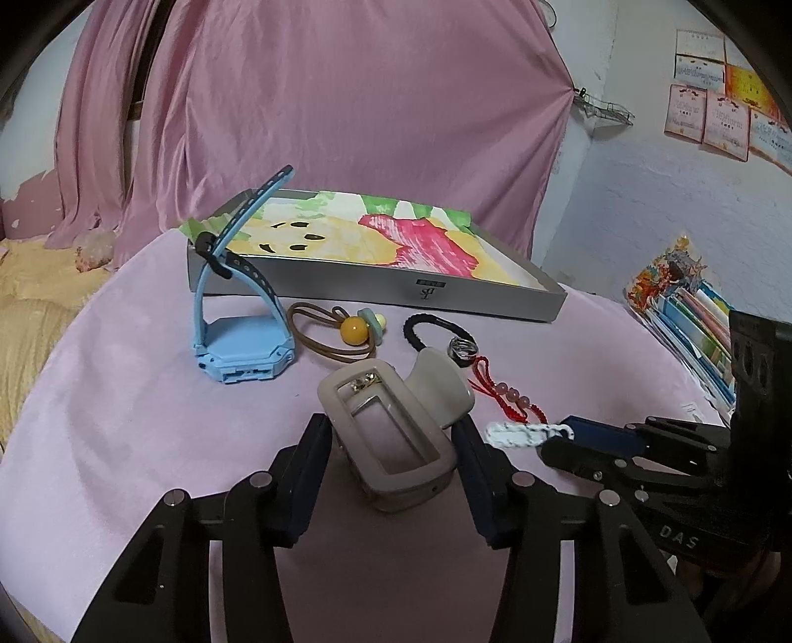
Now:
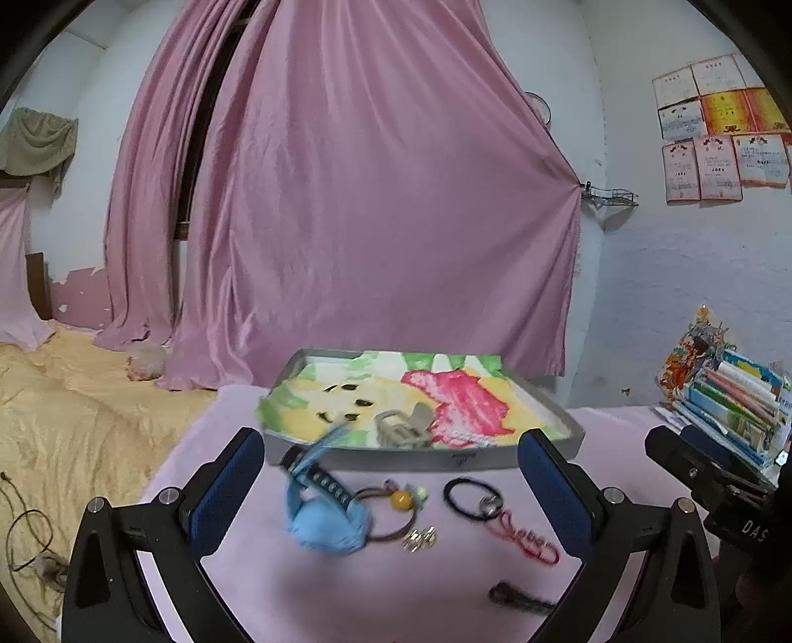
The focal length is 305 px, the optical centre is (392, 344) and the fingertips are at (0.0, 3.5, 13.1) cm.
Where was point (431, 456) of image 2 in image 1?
[390, 281]
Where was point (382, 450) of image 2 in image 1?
[331, 264]
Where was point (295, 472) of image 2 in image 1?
[212, 255]
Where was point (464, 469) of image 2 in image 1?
[428, 306]
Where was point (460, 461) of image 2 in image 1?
[425, 291]
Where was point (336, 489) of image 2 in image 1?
[260, 279]
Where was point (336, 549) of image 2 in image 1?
[264, 369]
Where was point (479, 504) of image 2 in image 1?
[449, 345]
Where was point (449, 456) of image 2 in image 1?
[413, 281]
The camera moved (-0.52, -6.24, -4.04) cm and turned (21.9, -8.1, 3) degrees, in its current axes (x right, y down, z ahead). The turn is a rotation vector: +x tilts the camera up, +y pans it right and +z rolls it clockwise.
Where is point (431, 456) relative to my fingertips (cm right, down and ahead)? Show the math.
In image 1: (390, 281)
Lens distortion: too large to triangulate
Depth: about 25.4 cm
Right of the camera: about 3.5 cm
Down from the camera: about 9.9 cm
From the fingertips = (right, down, depth) - fingertips = (3.5, 9.9, 25.4) - (0.0, 3.5, 13.1) = (3.5, 6.4, 12.3) cm
If I closed now, would that point be between the fingertips? no
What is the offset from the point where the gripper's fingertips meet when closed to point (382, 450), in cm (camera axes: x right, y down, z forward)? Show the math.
In image 1: (331, 264)
Lens distortion: too large to triangulate
Depth: about 24.5 cm
Right of the camera: about -0.8 cm
Down from the camera: about 8.9 cm
From the fingertips = (right, down, depth) - fingertips = (-0.8, 8.9, 24.5) - (0.0, 3.5, 13.1) = (-0.8, 5.4, 11.4) cm
If I closed now, would that point be between the fingertips? no
